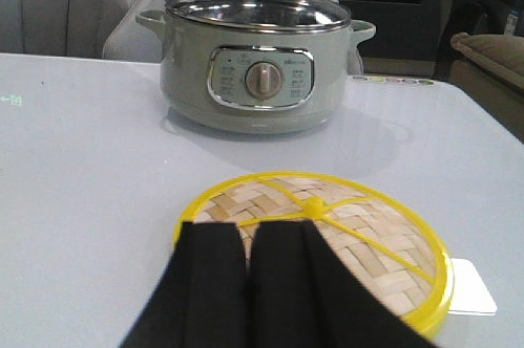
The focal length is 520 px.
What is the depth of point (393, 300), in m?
0.351
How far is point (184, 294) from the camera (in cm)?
9.1
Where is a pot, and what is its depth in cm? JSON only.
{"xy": [258, 52], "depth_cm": 56.3}
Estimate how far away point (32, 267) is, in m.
0.392
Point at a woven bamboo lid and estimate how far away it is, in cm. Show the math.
Position in the image: (389, 247)
Edge pixels: (212, 187), (452, 283)
Apparent size = sqrt((452 - 212)^2 + (283 - 187)^2) = 258 px
Actual size ≈ 21.2 cm
Distance = focal length * actual size / apparent size = 520 * 21.2 / 258 = 42.7 cm
